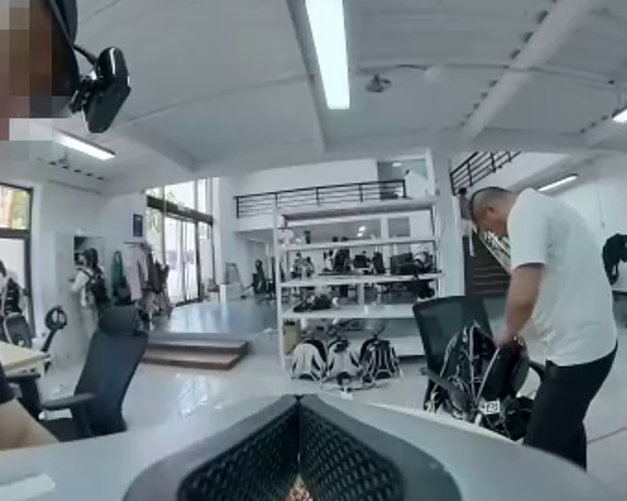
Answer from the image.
Pixel (250, 4) appears at a camera distance of 1.44 m.
The range from the camera to pixel (380, 379) is 2.62 m.
Given pixel (322, 45) and pixel (80, 420), the farther one from the lens is pixel (322, 45).
The segment joining pixel (80, 420) and pixel (468, 148) has a length of 4.56 m.
The straight-line distance between pixel (206, 128) and pixel (235, 389) is 2.97 m.
Depth-wise, of pixel (235, 389) and pixel (468, 148), the nearer is pixel (235, 389).
From where the picture was taken, pixel (206, 128) is about 3.02 m away.
The actual distance between pixel (380, 379) and pixel (250, 4) is close to 3.30 m.
